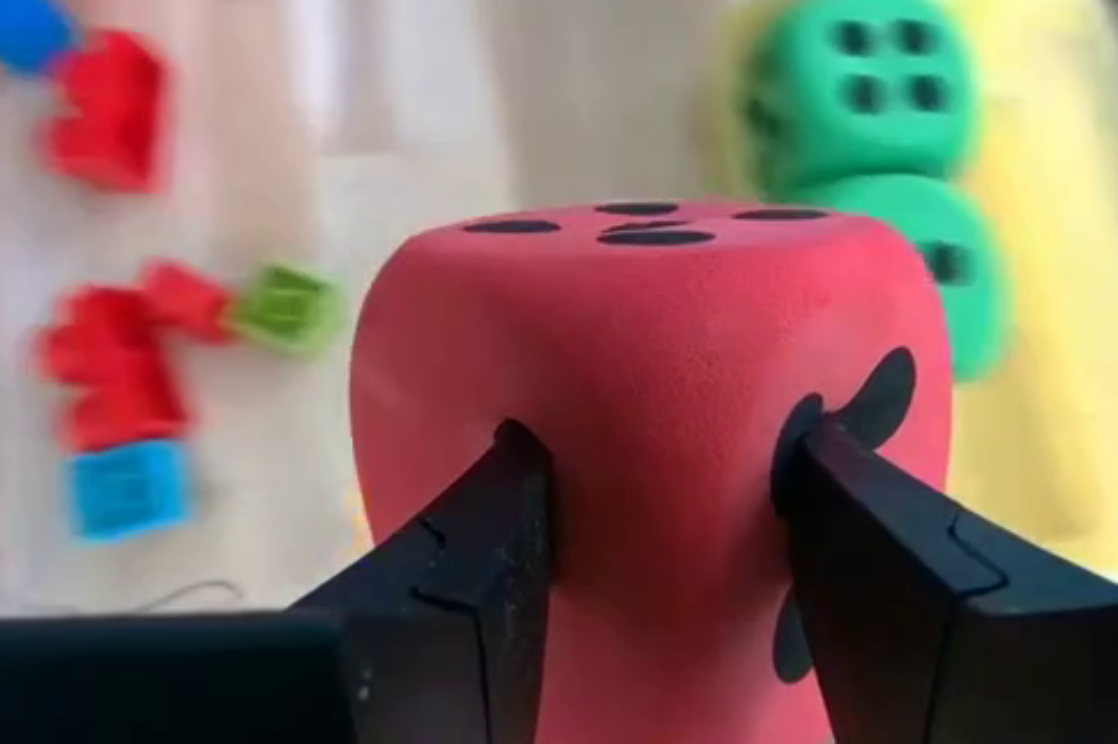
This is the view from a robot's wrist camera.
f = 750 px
Would sliding the red block near x=100, y=139 rightward in the image start closing the horizontal gap to the pink-red die near x=635, y=325?
1) no
2) yes
2) yes
Cutting the print down the middle and keeping only the left piece, would you still have most of the red block near x=100, y=139?
1) yes
2) no
1) yes
If the arm drove the camera straight at either of the pink-red die near x=635, y=325 or the red block near x=100, y=139 at the same speed, which would leave more time to stop before impact?
1) the red block
2) the pink-red die
1) the red block
Advising a photographer using on-camera flash on two matching objects: which risks being overexposed, the pink-red die near x=635, y=325 or the red block near x=100, y=139?
1) the red block
2) the pink-red die
2) the pink-red die
